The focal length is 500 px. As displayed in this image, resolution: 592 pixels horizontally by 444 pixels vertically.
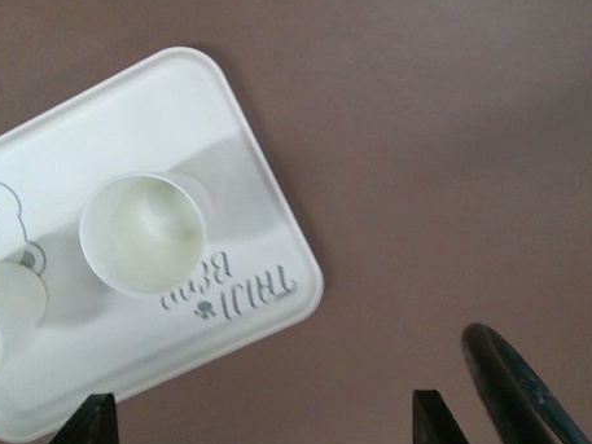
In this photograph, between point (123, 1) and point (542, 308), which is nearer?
point (123, 1)

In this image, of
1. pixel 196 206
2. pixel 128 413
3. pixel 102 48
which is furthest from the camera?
pixel 128 413

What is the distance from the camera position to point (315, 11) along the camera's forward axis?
34.6 centimetres

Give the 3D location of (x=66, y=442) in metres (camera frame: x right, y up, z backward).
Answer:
(-0.055, -0.053, -0.120)

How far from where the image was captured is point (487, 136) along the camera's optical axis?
0.36m

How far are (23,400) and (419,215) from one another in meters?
0.35

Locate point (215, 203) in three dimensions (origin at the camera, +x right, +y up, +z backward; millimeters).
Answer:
(-60, 14, -376)

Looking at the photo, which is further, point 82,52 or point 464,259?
point 464,259

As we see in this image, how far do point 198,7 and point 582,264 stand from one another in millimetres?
343

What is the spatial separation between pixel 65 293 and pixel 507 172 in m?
0.35

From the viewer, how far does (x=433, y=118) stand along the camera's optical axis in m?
0.36

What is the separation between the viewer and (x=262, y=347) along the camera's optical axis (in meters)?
0.40

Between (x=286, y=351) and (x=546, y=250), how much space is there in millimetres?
216

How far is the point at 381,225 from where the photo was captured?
0.38 metres

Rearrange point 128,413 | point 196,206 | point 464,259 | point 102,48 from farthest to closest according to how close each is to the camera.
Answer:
point 128,413 > point 464,259 > point 102,48 > point 196,206

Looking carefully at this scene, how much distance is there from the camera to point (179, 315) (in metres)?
0.39

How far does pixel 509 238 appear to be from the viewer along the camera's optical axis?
14.96 inches

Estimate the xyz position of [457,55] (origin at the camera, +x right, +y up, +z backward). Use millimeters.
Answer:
(115, 118, -351)

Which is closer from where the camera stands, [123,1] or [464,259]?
[123,1]

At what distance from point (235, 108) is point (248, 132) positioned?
0.065 ft

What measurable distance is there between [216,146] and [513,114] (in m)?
0.22

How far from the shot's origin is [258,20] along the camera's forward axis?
34.8cm

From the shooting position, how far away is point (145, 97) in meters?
0.36
